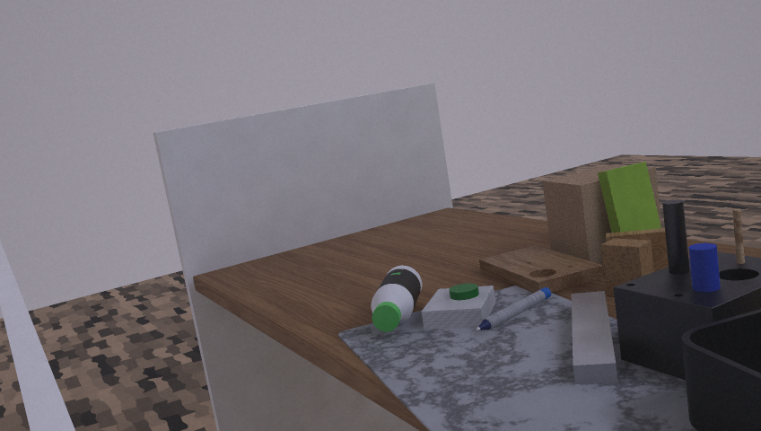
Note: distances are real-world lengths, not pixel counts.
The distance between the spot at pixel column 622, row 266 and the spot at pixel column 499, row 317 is 0.150 meters.
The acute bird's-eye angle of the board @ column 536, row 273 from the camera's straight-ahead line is 18°.
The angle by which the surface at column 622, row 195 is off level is 79°.
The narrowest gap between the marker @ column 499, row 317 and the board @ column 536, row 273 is 0.008 meters.
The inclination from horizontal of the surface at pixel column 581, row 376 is 90°.
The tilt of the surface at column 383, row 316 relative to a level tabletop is 90°.
